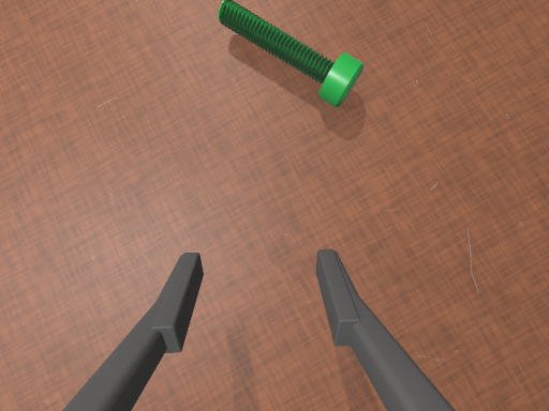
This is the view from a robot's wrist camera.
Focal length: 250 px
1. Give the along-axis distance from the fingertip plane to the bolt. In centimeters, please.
9.5 cm
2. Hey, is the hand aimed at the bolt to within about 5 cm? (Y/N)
N
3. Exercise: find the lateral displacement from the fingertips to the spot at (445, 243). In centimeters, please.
Right: 12.4 cm
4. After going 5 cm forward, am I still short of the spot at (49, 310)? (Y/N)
N
